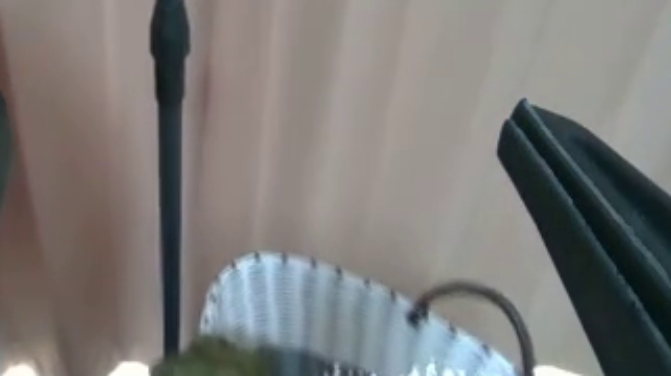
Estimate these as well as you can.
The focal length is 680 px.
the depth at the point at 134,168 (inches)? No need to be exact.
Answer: 36 inches.
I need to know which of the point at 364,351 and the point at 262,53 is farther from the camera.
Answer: The point at 364,351.
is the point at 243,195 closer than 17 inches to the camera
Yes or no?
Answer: No.
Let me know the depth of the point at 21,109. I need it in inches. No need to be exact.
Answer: 32 inches.
